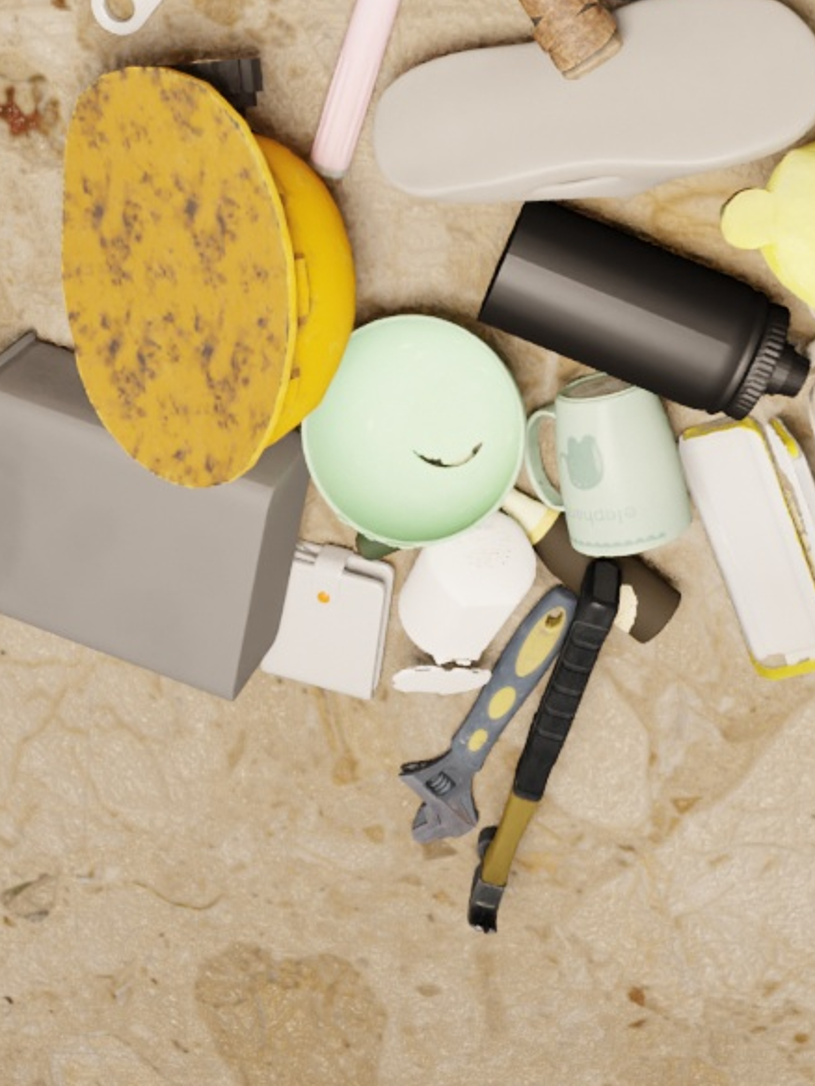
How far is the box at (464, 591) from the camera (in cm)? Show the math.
Opposite edges: (499, 510), (412, 693)
True size across the view ≈ 14.1 cm
Size in the image = √((499 - 412)² + (693 - 510)²) = 203 px
Focal length ≈ 1710 px
Depth = focal length · true size / size in the image = 1710 · 14.1 / 203 = 118.8 cm
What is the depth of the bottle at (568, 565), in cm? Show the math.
Opposite edges: (505, 494), (668, 622)
True size across the view ≈ 14.4 cm
Size in the image = √((668 - 505)² + (622 - 494)²) = 207 px
Depth = focal length · true size / size in the image = 1710 · 14.4 / 207 = 119.0 cm
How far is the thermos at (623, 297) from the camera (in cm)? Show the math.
Opposite edges: (503, 251), (806, 379)
True size across the view ≈ 20.5 cm
Size in the image = √((806 - 503)² + (379 - 251)²) = 329 px
Depth = focal length · true size / size in the image = 1710 · 20.5 / 329 = 106.6 cm
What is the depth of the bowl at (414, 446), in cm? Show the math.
Opposite edges: (413, 313), (413, 548)
True size across the view ≈ 15.4 cm
Size in the image = 548 - 313 = 235 px
Depth = focal length · true size / size in the image = 1710 · 15.4 / 235 = 112.1 cm
